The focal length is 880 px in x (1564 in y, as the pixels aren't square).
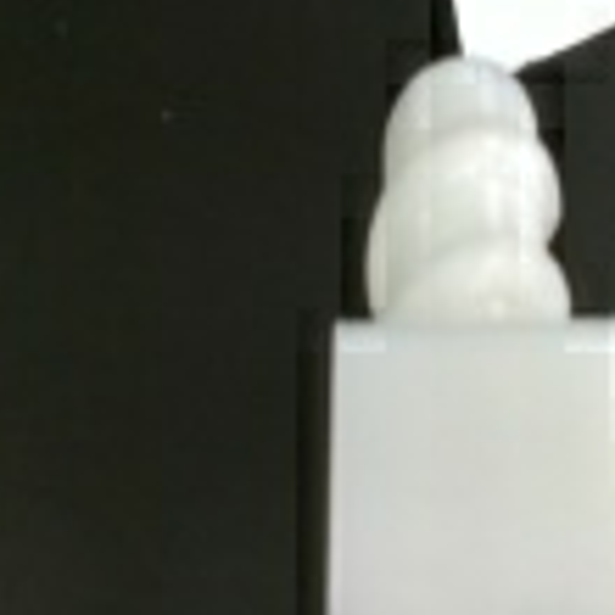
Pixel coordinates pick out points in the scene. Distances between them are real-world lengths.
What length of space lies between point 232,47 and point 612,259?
10.2 centimetres

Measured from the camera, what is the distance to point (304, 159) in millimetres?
224

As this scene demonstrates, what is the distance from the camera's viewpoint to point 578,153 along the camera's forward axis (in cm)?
20.9

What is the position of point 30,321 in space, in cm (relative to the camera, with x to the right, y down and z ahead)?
(-6.7, 0.2, 23.0)

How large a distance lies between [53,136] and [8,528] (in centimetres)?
5.7

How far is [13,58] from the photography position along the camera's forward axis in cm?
24.6

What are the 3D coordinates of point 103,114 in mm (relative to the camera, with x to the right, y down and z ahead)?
(-52, -28, 237)

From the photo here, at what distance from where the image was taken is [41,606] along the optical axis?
8.47 inches

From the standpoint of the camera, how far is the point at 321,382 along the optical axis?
0.695 ft

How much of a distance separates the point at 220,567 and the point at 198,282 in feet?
0.132

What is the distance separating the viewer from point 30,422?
0.737ft

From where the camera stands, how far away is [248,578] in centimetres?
20.6

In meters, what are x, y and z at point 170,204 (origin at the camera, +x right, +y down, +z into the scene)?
(-0.034, -0.015, 0.229)

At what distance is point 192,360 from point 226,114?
3.7 centimetres

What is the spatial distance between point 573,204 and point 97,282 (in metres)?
0.117

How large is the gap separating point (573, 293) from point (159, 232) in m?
0.102

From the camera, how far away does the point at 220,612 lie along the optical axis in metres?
0.206

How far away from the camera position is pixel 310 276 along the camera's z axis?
8.57 inches
